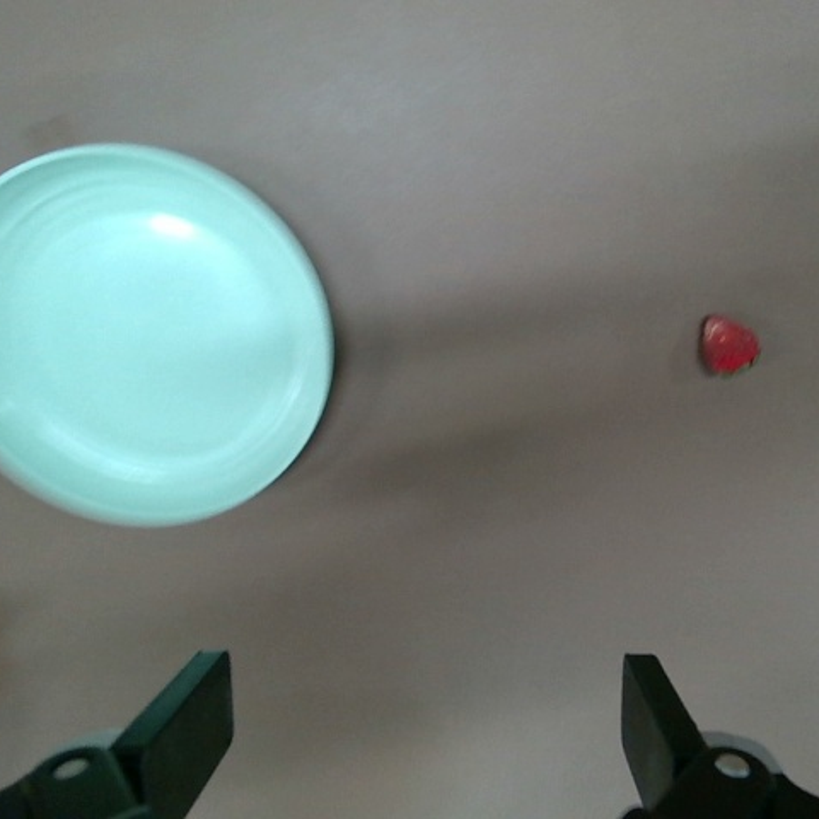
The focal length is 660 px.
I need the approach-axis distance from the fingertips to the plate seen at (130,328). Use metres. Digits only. 0.205
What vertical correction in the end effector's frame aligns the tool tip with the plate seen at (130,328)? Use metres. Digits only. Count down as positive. -0.093
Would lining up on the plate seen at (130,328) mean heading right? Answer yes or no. no
